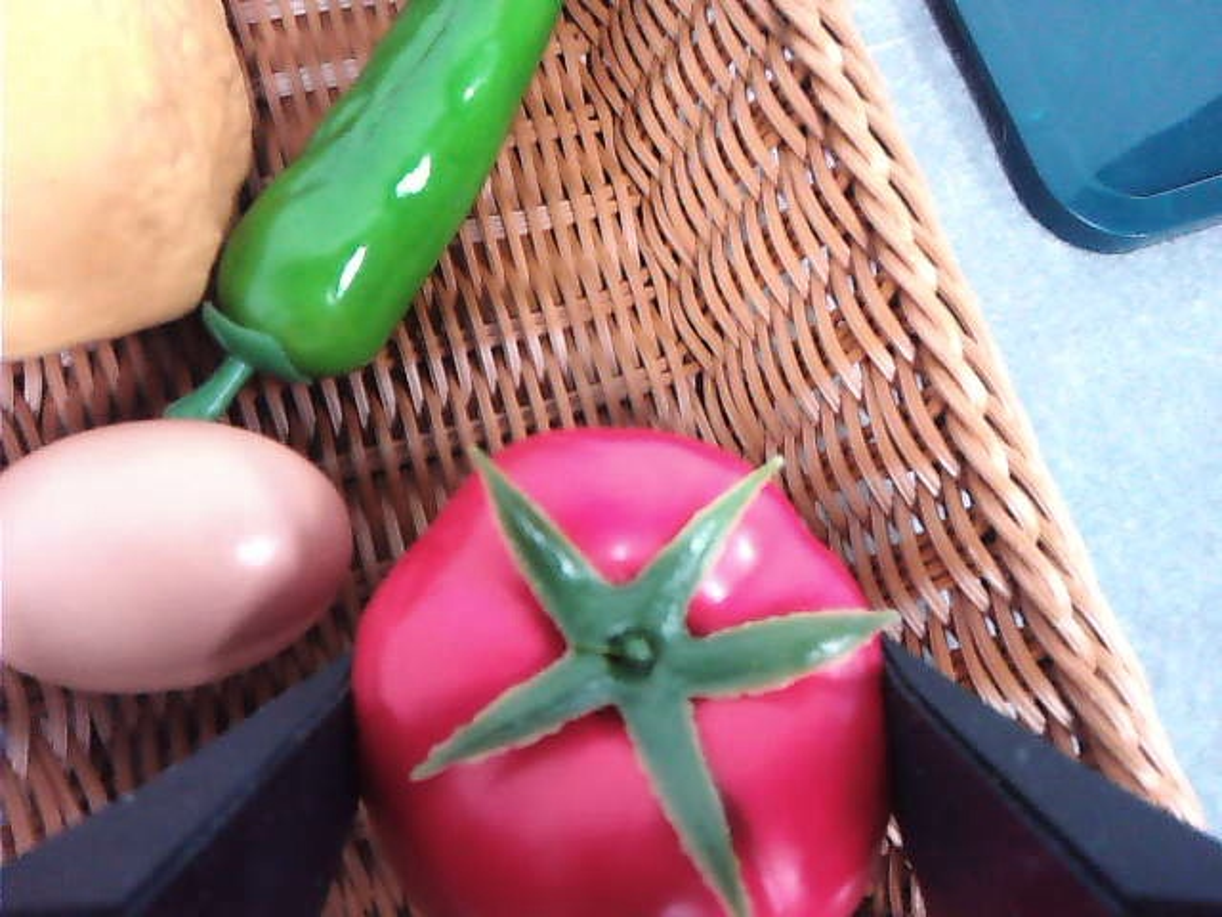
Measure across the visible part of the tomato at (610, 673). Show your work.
Physical size ≈ 6.7 cm
Edges: (354, 673), (879, 673)
Size in pixels = 879 − 354 = 525 px
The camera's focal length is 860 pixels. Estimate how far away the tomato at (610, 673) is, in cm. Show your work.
Distance from the camera = focal length × physical size / size in pixels = 860 × 6.7 / 525 = 11.0 cm
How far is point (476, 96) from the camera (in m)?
0.168
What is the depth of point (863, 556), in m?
0.156
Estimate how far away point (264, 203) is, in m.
0.158
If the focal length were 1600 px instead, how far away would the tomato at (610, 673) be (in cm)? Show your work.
Distance from the camera = focal length × physical size / size in pixels = 1600 × 6.7 / 525 = 20.4 cm
